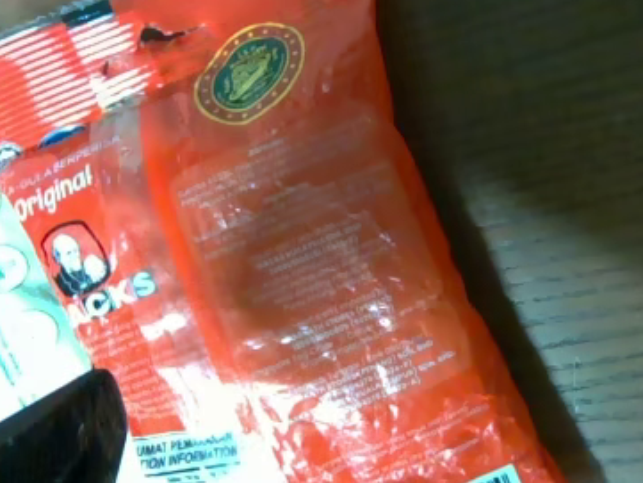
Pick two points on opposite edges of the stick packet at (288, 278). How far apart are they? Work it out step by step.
True size: about 8.6 cm
Opposite edges: (93, 356), (435, 220)
Size in the image = sqrt((435 - 93)^2 + (356 - 220)^2) = 368 px
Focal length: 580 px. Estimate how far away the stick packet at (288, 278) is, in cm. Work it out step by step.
Depth = focal length * true size / size in the image = 580 * 8.6 / 368 = 13.6 cm
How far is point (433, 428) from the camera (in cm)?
12.3
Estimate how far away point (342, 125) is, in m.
0.127
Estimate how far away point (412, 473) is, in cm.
12.5
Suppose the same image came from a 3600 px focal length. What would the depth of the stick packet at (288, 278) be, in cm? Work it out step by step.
Depth = focal length * true size / size in the image = 3600 * 8.6 / 368 = 84.1 cm
